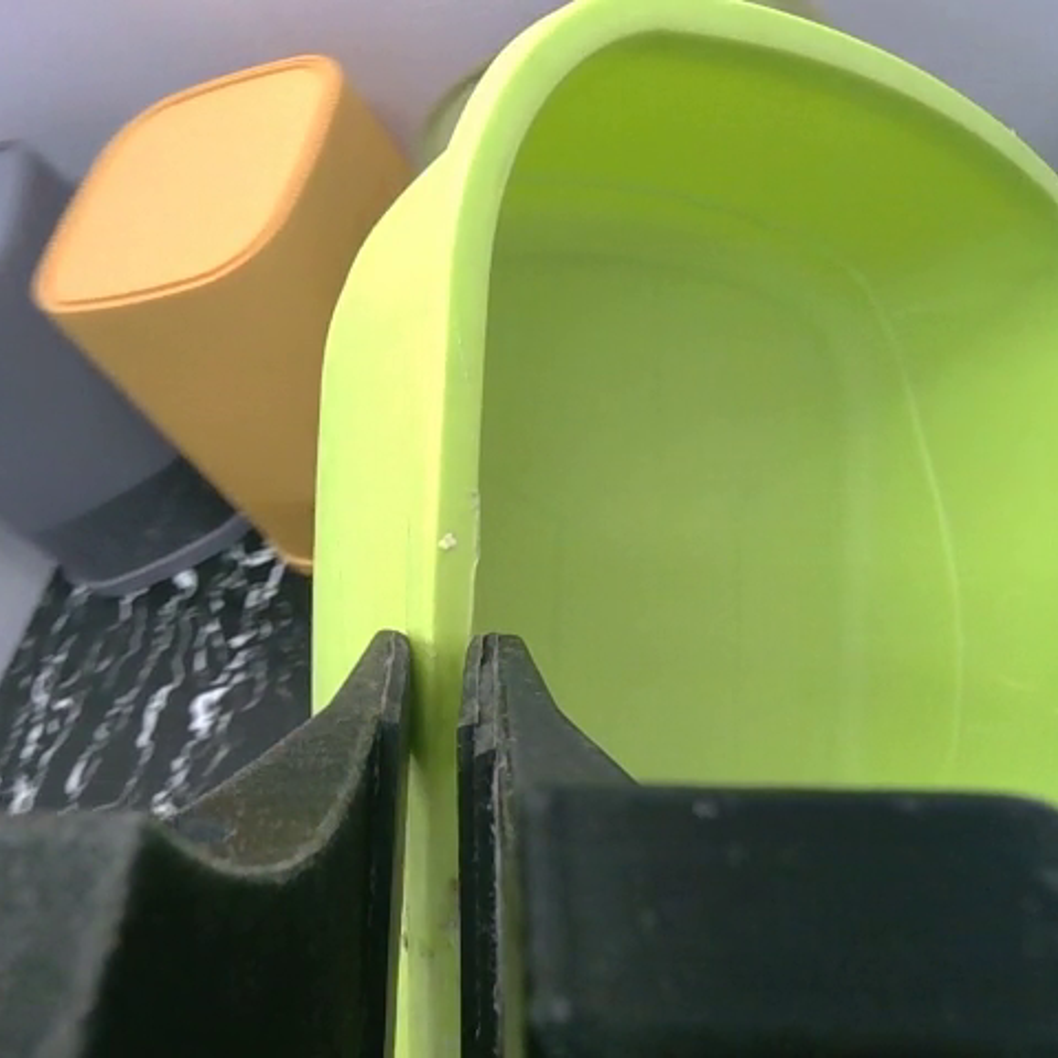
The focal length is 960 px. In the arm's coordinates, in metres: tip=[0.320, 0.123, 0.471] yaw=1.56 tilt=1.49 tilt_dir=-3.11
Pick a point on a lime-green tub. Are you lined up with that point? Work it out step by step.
Lime-green tub: at (708, 457)
Going straight down, the gripper lands at: (446, 649)
Error right in the picture ≈ 0.034 m
Error up in the picture ≈ 0.087 m
Picture right, in the arm's axes = (cos(yaw), sin(yaw)) = (cos(1.56), sin(1.56)) = (0.011, 1.000)
Picture up, in the arm's axes = (-sin(yaw), cos(yaw)) = (-1.000, 0.011)
Move = error right × picture right + error up × picture up = 0.034 × (0.011, 1.000) + 0.087 × (-1.000, 0.011) = (-0.087, 0.035) m
Goal = tip + move = (0.320, 0.123) + (-0.087, 0.035) = (0.233, 0.158) m
Distance to move = √((-0.087)² + 0.035²) = 0.094 m
Lined up (within 0.02 m)? 0.094 ≥ 0.02, so no
